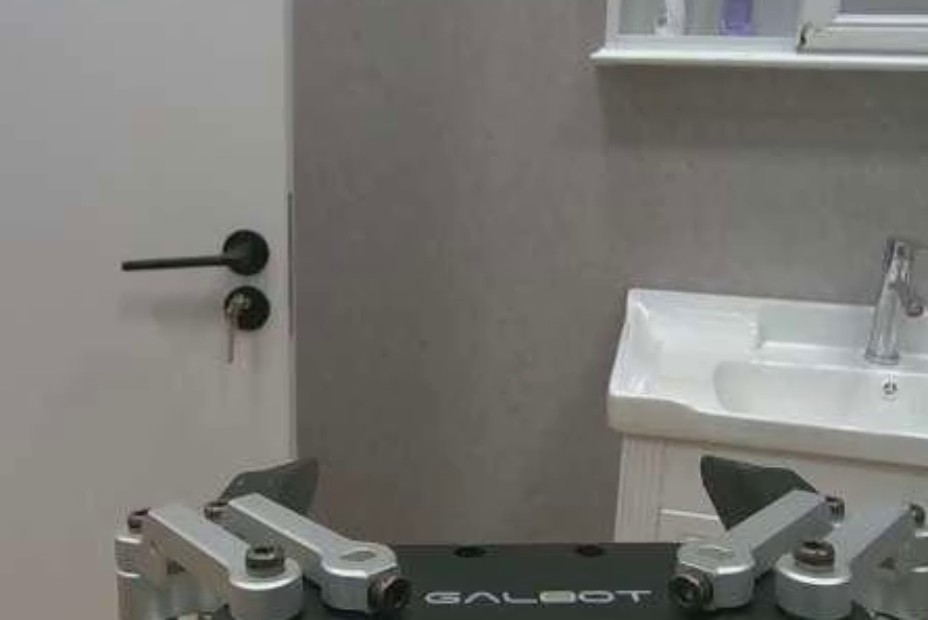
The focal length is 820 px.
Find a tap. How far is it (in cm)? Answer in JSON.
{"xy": [897, 299], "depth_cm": 123.4}
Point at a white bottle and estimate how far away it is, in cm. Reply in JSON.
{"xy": [670, 24], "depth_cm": 124.0}
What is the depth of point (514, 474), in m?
1.534
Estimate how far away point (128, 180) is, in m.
0.929
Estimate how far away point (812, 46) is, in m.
1.173
